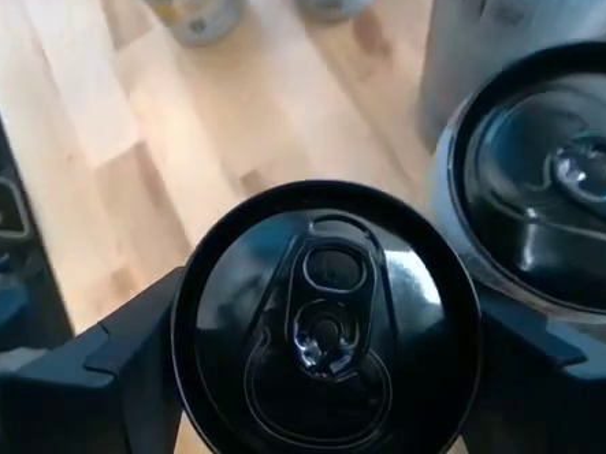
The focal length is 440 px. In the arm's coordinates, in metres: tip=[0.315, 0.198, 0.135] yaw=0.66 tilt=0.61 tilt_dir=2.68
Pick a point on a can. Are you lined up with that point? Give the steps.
Can: at (323, 309)
Where the gripper would land if lowered straight down: (311, 282)
Gap right in the picture ≈ 0.009 m
Gap up in the picture ≈ -0.005 m
Picture right, in the arm's axes = (cos(yaw), sin(yaw)) = (cos(0.66), sin(0.66)) = (0.790, 0.613)
Picture up, in the arm's axes = (-sin(yaw), cos(yaw)) = (-0.613, 0.790)
Move = gap right × picture right + gap up × picture up = 0.009 × (0.790, 0.613) + (-0.005) × (-0.613, 0.790) = (0.010, 0.002) m
Target = tip + move = (0.315, 0.198) + (0.010, 0.002) = (0.325, 0.200) m
Length of the move = √(0.010² + 0.002²) = 0.010 m
Lined up (within 0.02 m)? 0.010 < 0.02, so yes
